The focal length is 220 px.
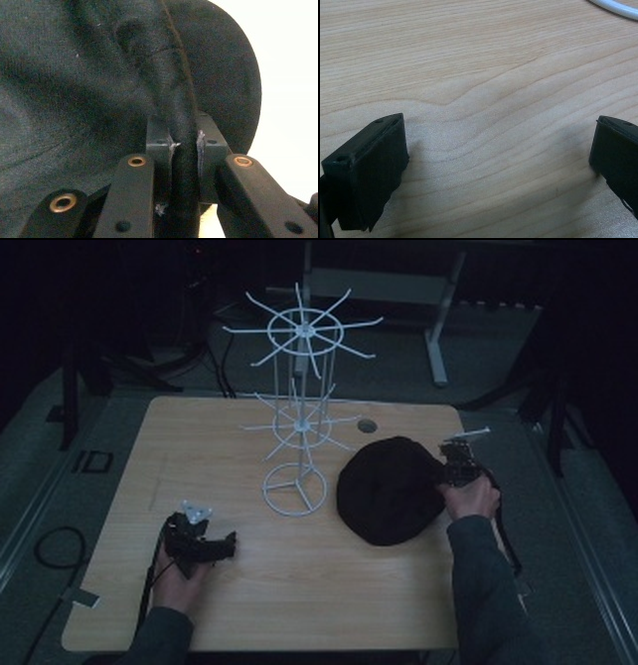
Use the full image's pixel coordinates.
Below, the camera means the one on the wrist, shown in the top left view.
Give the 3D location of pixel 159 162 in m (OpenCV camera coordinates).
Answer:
(0.000, 0.016, 0.081)

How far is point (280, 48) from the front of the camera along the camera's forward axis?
180 mm

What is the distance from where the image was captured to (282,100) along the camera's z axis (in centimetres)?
17.6

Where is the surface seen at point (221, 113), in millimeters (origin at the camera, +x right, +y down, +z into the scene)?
(42, -4, 146)

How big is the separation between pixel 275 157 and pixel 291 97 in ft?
0.17

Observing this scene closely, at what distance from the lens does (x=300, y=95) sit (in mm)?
175

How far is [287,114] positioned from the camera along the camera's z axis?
0.573ft

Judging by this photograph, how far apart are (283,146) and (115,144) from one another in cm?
13.1

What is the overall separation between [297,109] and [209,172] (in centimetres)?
13.3

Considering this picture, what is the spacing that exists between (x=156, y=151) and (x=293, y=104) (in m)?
0.15

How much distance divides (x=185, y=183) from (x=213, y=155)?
1.6cm

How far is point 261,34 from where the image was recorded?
0.603 feet

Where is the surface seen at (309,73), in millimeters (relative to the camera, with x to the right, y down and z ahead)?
(122, -37, 175)

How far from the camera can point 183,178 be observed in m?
0.09

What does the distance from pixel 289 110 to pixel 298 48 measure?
0.05m

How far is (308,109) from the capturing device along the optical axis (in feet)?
0.57

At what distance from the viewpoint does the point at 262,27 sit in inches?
7.27

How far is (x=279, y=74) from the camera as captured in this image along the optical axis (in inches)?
7.01
